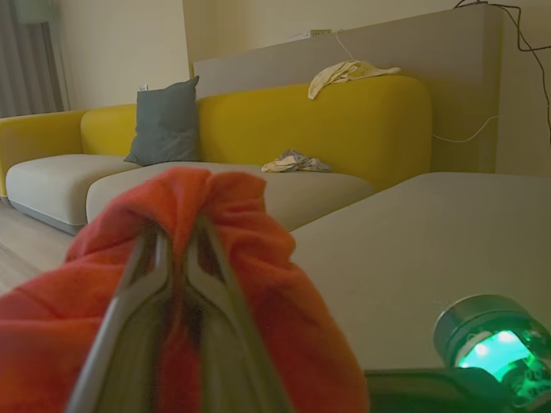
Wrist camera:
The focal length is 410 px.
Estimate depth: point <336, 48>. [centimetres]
around 169.3 cm

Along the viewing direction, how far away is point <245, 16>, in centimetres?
around 227.4 cm

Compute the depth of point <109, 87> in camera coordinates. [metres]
around 2.843 m

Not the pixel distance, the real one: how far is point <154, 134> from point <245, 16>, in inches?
around 36.6 in

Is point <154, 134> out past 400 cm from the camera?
no

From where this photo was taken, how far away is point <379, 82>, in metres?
around 1.437 m

